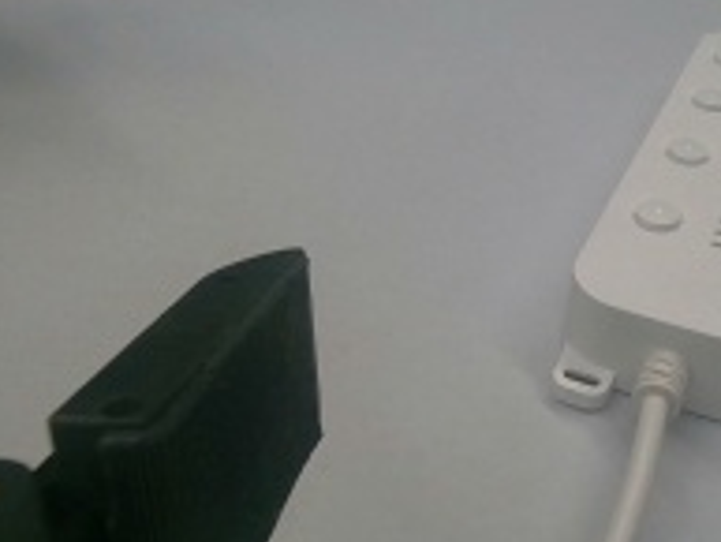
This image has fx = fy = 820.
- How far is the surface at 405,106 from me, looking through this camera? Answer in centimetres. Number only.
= 36.6
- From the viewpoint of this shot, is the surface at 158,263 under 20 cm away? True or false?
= false
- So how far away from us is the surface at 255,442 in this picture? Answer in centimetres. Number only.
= 8.1
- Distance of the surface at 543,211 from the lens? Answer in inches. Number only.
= 11.7
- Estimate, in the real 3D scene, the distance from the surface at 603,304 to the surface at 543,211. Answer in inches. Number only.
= 3.6
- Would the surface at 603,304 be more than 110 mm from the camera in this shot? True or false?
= true
